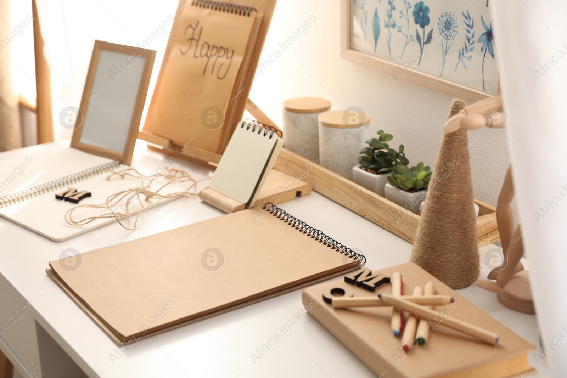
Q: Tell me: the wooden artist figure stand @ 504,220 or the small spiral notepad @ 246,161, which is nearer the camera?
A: the wooden artist figure stand
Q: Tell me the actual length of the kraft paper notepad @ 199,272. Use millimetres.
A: 274 mm
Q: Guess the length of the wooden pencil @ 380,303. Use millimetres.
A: 101 mm
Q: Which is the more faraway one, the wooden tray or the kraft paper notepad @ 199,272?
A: the wooden tray
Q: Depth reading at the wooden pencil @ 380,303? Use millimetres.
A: 626 mm
